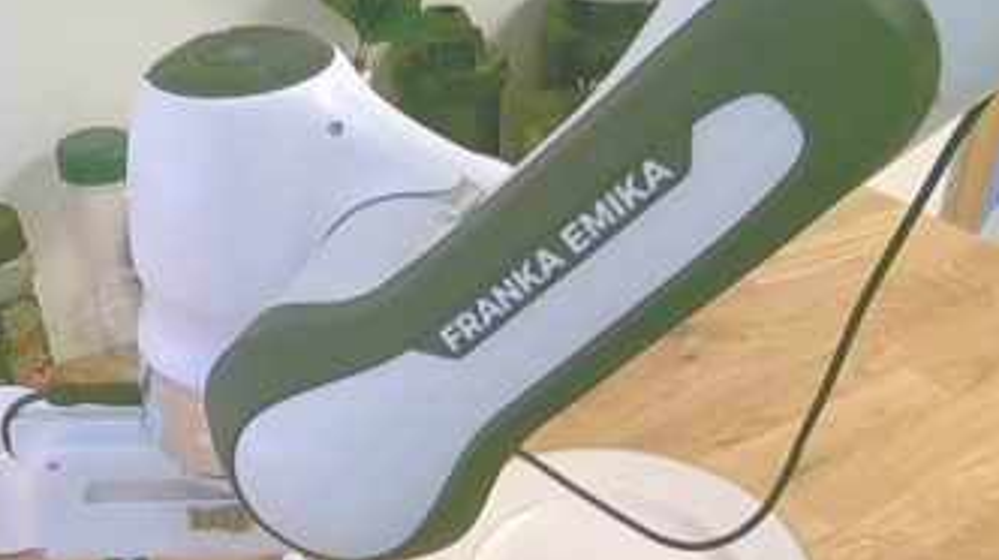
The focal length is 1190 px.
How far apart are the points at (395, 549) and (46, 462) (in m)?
0.217
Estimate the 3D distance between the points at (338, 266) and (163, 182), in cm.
8.0
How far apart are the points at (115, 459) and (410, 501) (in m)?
0.211
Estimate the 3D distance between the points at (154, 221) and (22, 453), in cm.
15.7
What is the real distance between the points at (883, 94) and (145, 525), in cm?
39.1
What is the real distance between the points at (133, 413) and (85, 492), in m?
0.046
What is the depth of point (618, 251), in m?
0.320
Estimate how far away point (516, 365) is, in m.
0.345
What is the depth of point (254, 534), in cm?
57.8
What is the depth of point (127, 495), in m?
0.553
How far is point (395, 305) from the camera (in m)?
0.346
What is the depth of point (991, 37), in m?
0.297
